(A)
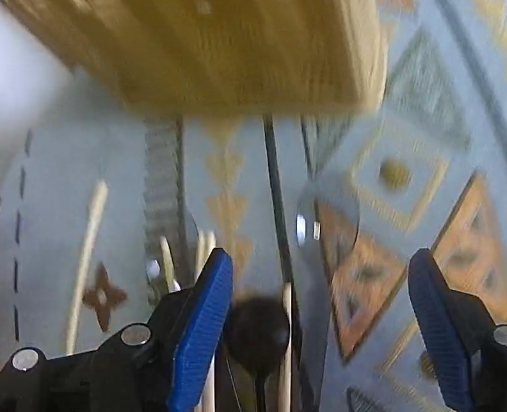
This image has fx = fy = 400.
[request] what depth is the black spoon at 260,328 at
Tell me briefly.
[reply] 7.7 in.
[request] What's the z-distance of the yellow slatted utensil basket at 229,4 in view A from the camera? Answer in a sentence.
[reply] That's 6.0 in.
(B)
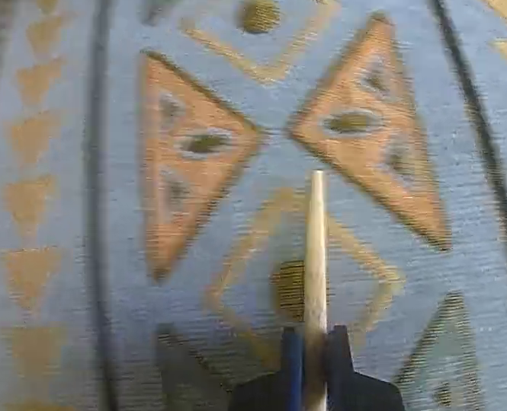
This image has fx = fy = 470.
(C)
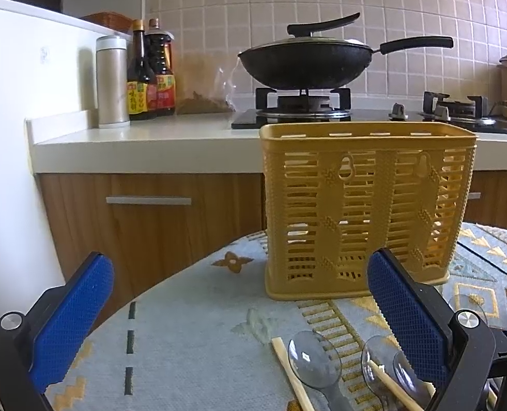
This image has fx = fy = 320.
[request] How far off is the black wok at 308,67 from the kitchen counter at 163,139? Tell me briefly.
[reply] ~13.0 in
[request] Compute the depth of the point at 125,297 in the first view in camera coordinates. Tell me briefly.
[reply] Around 9.2 in.
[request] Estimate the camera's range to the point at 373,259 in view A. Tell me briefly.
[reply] 7.5 in from the camera.
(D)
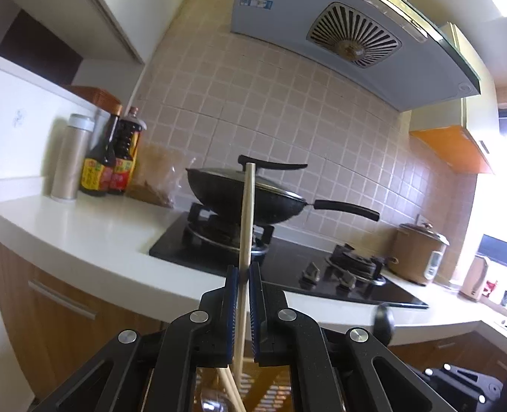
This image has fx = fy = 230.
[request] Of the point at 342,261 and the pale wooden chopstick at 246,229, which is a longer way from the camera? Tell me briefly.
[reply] the point at 342,261
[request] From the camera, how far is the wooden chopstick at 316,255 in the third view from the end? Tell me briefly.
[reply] Around 5.2 in.
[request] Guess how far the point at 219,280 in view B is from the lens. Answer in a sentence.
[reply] I'd say 5.7 in.
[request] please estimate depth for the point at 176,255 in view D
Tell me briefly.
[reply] About 14.4 in from the camera.
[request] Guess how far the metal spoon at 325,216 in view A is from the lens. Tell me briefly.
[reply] 8.1 in from the camera.
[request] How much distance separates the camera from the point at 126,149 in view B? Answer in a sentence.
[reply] I'd estimate 6.5 in.
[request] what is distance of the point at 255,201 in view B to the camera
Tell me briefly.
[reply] Roughly 5.9 in.
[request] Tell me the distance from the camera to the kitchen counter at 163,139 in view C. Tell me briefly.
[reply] Estimated at 16.9 in.
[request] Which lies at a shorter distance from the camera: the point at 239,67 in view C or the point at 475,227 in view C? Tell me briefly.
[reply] The point at 475,227 in view C.
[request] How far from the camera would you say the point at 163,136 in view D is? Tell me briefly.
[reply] Estimated at 30.7 in.
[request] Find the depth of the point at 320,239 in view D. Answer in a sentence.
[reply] It's about 35.7 in away.
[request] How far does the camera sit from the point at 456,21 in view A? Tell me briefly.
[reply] 8.1 in or so.
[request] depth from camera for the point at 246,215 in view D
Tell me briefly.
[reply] Close to 5.9 in.
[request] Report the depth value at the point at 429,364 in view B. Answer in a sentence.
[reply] I'd say 4.9 in.
